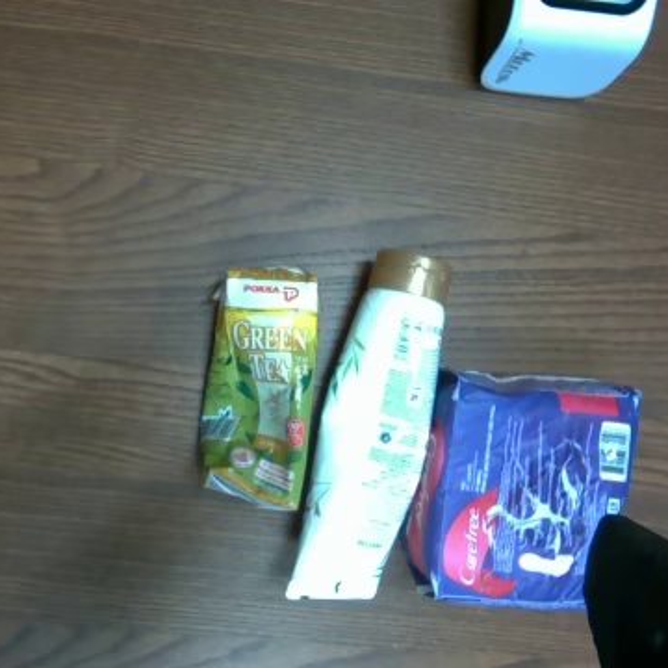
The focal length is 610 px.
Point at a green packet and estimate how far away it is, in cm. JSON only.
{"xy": [260, 388], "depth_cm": 34.0}
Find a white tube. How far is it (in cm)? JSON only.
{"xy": [375, 420], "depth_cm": 35.5}
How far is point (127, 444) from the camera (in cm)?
37.4
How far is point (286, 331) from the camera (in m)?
0.34
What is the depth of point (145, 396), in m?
0.38
